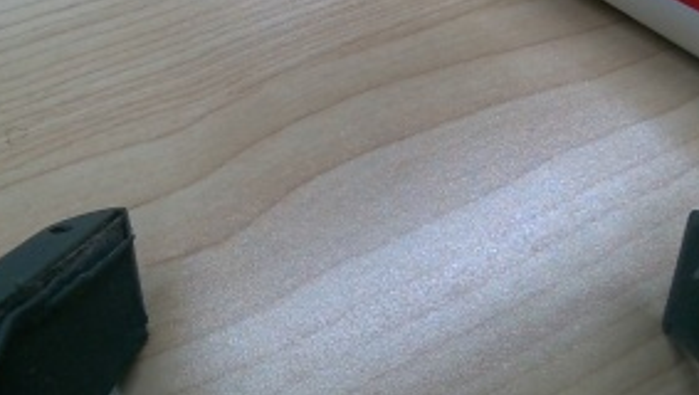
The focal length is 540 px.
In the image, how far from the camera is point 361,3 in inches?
5.15

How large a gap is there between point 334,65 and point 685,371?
9.3cm

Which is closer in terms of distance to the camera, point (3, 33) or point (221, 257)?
point (221, 257)

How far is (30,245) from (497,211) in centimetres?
7.9

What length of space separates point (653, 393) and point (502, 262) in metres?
0.035

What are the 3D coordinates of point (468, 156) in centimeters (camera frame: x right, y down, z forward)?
(2.5, -0.8, 11.2)

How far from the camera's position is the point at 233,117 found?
0.384ft

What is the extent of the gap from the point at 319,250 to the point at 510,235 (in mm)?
37

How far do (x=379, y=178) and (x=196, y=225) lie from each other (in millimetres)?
37

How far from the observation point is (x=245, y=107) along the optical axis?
0.118m

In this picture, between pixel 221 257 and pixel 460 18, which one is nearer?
pixel 221 257

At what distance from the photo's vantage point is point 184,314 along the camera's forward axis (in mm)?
98

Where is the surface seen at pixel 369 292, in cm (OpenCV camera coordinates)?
(0.4, 1.8, 9.9)

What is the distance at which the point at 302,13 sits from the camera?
0.130m

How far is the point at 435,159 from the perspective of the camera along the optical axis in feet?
0.366

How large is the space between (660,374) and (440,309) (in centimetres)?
4.1

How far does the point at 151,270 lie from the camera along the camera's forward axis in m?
0.102

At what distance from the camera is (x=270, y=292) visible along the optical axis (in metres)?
0.099

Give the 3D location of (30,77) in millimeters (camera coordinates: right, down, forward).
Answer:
(-70, -26, 122)

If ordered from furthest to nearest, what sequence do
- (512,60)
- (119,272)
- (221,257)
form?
(512,60)
(221,257)
(119,272)

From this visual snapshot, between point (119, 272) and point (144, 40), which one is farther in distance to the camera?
point (144, 40)

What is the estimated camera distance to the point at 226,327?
9.7 centimetres

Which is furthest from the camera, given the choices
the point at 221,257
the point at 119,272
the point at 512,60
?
the point at 512,60
